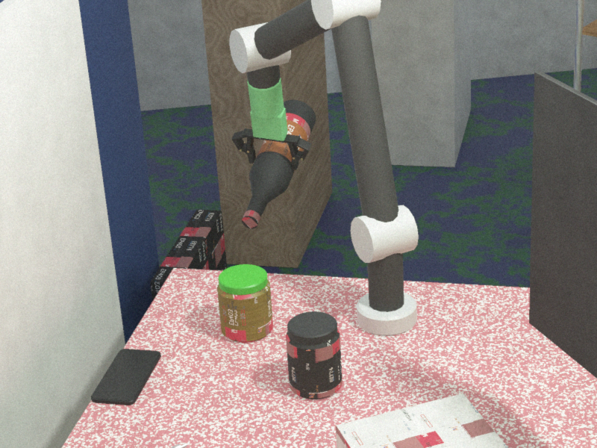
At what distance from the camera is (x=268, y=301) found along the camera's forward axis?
2.159 m

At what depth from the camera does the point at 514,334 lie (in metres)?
2.145

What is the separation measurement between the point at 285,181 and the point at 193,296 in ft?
0.942

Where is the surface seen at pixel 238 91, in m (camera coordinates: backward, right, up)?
(-3.668, -0.165, 0.364)

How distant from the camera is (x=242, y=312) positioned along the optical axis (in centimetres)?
213.9

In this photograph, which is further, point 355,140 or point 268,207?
point 268,207

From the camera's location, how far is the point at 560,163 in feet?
5.617

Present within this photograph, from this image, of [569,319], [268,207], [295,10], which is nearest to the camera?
[569,319]

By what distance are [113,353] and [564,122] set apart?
1104mm

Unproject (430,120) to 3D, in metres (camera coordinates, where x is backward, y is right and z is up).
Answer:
(-4.390, 0.436, 0.340)

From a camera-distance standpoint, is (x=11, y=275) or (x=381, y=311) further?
(x=381, y=311)

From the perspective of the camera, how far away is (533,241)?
5.974 feet

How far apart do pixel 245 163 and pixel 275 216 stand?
0.182 meters

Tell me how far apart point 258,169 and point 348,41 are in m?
0.466

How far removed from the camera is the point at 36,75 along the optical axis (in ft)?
6.831

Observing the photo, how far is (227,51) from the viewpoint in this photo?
3.622 metres

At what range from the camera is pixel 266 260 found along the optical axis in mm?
3893
